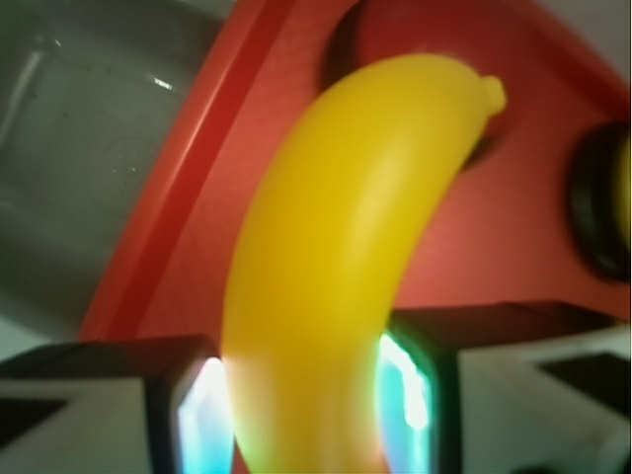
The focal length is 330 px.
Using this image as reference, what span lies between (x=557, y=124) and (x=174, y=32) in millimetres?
195

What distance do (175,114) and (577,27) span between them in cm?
22.2

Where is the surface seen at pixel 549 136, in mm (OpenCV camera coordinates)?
(130, -55, 159)

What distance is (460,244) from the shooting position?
15.3 centimetres

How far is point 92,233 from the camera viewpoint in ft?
0.45

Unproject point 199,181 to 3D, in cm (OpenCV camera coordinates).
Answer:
(-4.2, -2.6, 13.8)

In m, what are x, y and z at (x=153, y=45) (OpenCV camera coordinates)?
(-0.065, -0.086, 0.137)

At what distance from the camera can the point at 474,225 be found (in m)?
0.15

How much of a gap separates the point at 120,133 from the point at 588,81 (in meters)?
0.24

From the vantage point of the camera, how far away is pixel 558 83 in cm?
16.1

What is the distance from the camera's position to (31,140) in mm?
134

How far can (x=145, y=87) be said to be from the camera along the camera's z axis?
13.7 cm

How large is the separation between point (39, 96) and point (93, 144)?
1.38 inches

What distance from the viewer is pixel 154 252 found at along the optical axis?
0.13 m

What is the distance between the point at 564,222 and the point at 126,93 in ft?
0.73

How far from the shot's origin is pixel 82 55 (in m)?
0.13

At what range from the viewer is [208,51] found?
5.41 inches

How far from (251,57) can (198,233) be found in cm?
7.8
